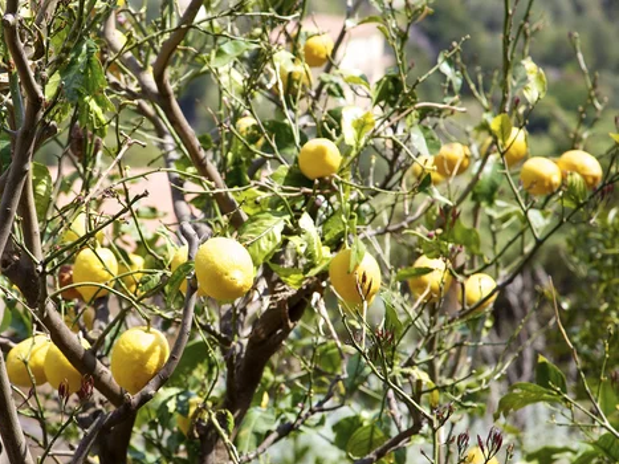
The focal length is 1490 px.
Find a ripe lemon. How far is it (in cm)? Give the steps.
Location: (138, 357)
Endpoints: (121, 386), (155, 329)
Size in the image = √((155 - 121)² + (386 - 329)²) = 66 px
Actual size ≈ 7.4 cm
Distance from the camera = focal length · actual size / size in the image = 1490 · 7.4 / 66 = 167.1 cm
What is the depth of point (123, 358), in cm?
165.4
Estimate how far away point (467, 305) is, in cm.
211.8
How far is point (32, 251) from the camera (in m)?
1.627
